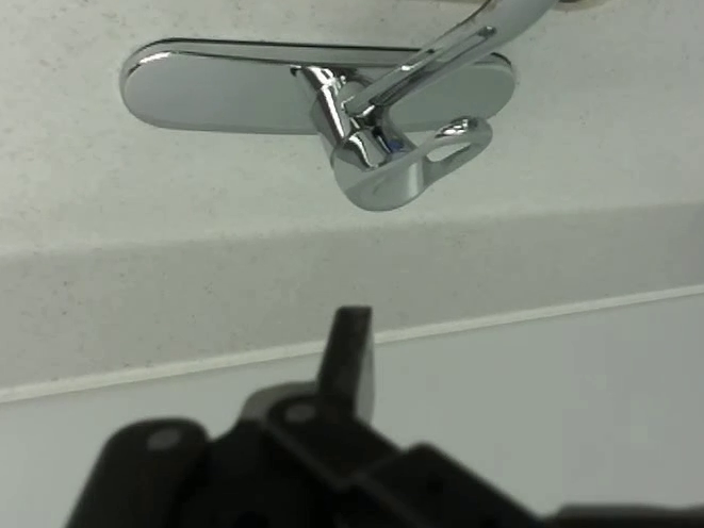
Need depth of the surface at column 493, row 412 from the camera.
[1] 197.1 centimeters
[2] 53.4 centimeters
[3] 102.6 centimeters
[2] 53.4 centimeters
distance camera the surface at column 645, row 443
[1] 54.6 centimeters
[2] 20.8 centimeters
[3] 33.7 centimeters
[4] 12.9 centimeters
[1] 54.6 centimeters
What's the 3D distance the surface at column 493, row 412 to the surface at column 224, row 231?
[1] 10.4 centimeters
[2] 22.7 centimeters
[2] 22.7 centimeters
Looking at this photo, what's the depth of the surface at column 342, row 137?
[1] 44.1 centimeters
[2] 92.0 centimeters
[1] 44.1 centimeters
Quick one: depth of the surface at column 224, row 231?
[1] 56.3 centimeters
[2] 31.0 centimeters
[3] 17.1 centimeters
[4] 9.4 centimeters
[1] 56.3 centimeters
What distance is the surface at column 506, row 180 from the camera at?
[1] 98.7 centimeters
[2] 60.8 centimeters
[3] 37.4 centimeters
[2] 60.8 centimeters
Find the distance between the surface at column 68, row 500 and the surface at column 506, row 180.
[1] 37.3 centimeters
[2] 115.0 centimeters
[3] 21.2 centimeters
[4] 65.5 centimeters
[1] 37.3 centimeters
